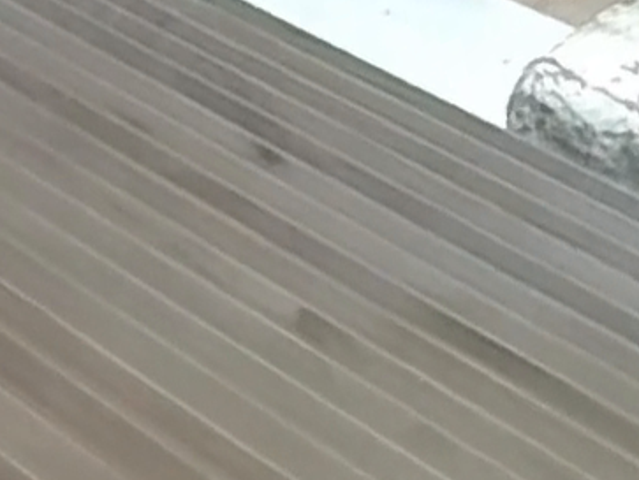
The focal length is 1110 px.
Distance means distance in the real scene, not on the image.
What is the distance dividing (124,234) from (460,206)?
0.562 ft

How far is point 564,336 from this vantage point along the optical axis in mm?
514

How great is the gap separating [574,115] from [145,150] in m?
0.23

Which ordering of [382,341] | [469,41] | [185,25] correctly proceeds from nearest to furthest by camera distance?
[382,341], [185,25], [469,41]

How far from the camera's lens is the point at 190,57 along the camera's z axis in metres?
0.66

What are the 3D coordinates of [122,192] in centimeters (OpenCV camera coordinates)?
(-10.1, -2.4, 57.9)

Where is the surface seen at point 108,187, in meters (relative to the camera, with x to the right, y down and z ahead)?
(-0.109, -0.027, 0.581)

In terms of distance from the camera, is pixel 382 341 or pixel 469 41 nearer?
pixel 382 341

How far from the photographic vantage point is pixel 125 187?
0.58 m

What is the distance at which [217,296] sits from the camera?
1.725 ft

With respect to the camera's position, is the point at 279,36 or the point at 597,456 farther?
the point at 279,36

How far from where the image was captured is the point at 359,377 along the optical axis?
19.37 inches

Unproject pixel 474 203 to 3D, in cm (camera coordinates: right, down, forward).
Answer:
(8.1, -1.9, 57.8)

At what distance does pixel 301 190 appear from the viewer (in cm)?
58.9

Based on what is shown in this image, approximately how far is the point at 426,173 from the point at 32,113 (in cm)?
22.0

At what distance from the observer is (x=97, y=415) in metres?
0.47

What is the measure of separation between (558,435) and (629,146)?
18.9 cm

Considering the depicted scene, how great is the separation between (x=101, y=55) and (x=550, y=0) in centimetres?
36.6

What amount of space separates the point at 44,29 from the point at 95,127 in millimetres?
100

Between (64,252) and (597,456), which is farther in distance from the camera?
(64,252)

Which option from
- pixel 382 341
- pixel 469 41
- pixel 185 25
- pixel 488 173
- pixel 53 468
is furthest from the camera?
pixel 469 41

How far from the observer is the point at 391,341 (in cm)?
51.0

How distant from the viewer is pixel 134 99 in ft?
2.08
